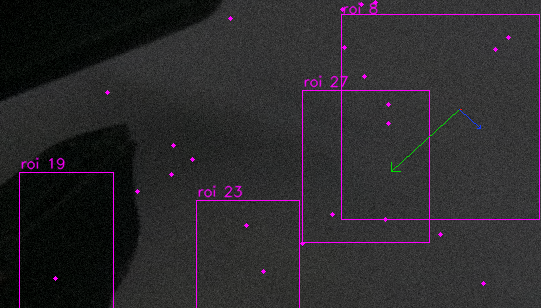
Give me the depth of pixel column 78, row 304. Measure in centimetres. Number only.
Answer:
8.0
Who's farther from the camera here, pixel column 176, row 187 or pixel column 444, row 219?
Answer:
pixel column 176, row 187
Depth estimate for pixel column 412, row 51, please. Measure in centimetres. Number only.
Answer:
37.1
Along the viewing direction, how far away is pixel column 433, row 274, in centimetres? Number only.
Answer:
25.7
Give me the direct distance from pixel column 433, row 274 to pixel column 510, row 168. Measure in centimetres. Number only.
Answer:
7.4
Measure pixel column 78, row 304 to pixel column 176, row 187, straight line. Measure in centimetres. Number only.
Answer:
26.2
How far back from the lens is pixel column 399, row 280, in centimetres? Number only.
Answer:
26.1
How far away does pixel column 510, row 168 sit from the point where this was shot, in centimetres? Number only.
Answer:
28.6
